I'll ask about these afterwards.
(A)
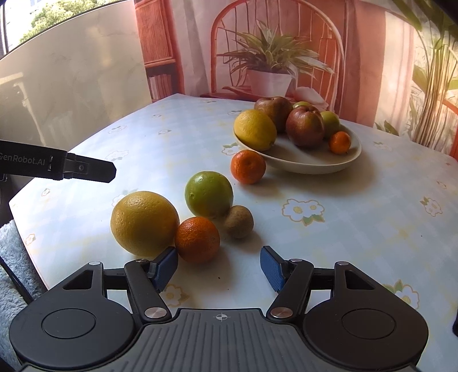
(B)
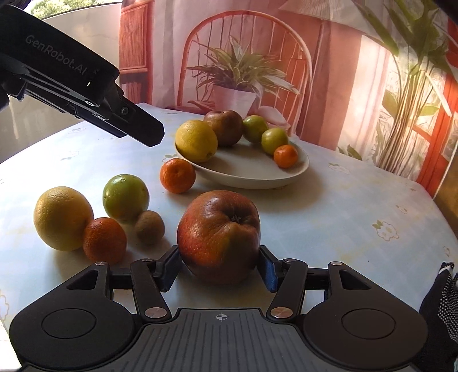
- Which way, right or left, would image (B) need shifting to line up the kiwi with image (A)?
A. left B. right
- B
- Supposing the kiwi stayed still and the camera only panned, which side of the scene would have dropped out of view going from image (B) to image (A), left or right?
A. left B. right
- B
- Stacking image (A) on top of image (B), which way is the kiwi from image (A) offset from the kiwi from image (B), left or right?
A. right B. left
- A
